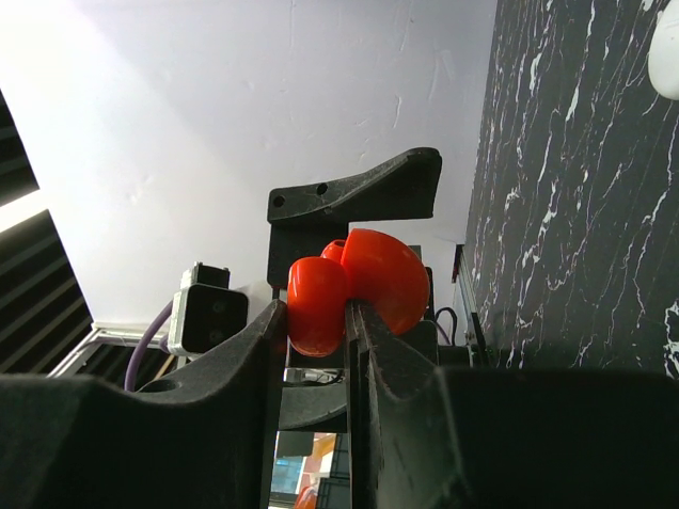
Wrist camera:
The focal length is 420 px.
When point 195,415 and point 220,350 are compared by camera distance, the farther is point 220,350.
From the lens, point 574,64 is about 0.330 meters away.
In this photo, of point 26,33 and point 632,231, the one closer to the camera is point 632,231.
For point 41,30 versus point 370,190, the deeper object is point 41,30.
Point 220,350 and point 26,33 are 0.974 meters apart.
